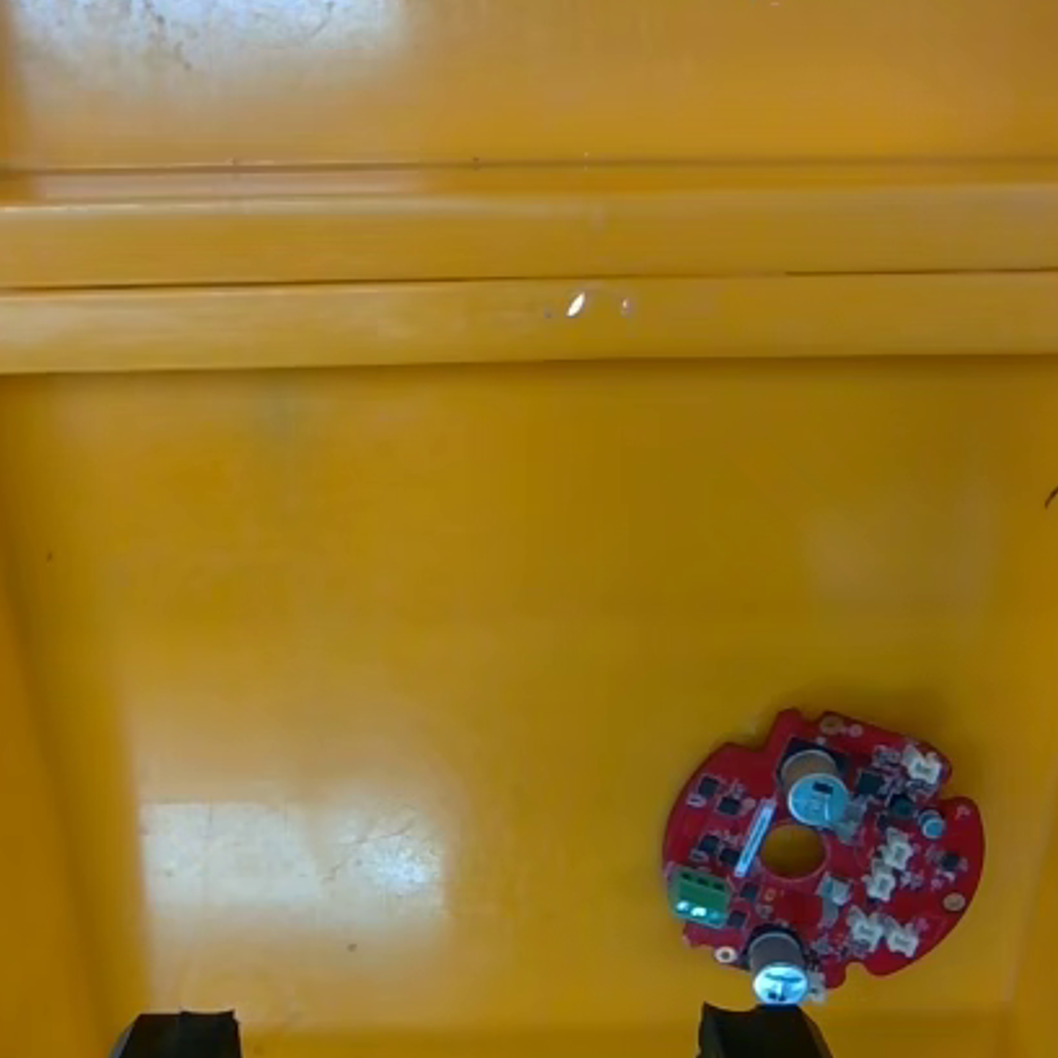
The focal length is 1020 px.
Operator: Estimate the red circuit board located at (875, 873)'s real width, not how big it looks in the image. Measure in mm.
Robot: Maybe 89 mm.
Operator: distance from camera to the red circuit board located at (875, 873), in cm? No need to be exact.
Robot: Depth: 29 cm.
